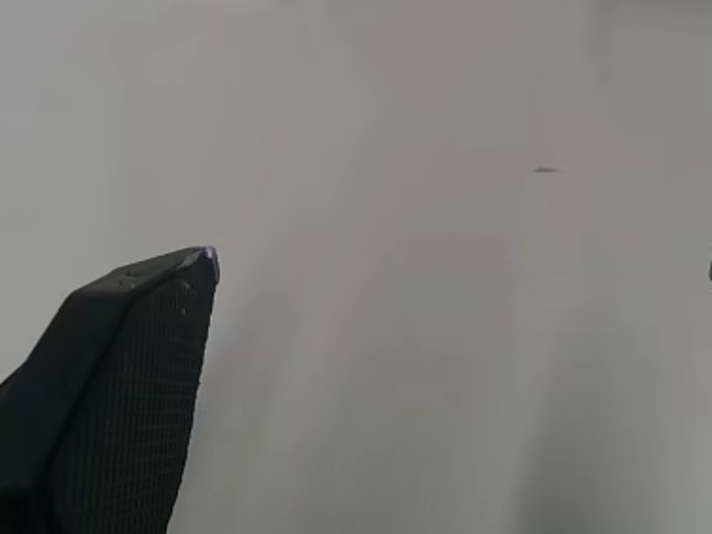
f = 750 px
Estimate, in the real 3D scene, the distance from the spot at pixel (485, 478) to the spot at pixel (146, 264). Use millimeters.
96
Please report the distance between the lens and the spot at pixel (146, 264). Use millimeters.
99
Which has more distance from the camera: the spot at pixel (432, 379) or the spot at pixel (160, 427)?
spot at pixel (432, 379)
Measure the spot at pixel (432, 379) to the spot at pixel (582, 171), straight line. Use millimeters.
85
Measure the spot at pixel (586, 29) to the spot at pixel (112, 364), straight line. Use millimeters.
239
